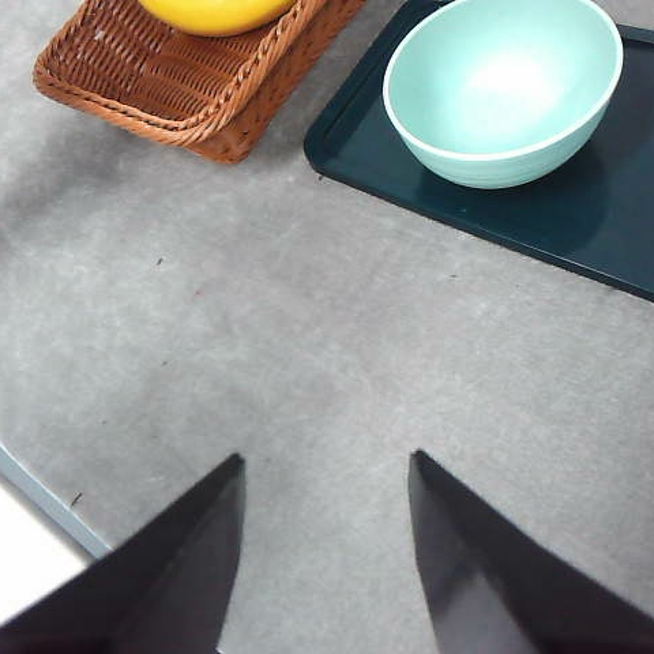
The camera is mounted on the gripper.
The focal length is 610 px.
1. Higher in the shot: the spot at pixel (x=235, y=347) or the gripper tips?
the spot at pixel (x=235, y=347)
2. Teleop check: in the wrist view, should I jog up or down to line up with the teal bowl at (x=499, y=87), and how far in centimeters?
up: 7.1cm
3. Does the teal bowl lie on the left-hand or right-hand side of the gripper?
right
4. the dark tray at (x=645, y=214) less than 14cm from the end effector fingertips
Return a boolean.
false
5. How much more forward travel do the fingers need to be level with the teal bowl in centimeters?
approximately 29.9cm
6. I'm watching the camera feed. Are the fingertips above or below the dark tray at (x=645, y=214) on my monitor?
below
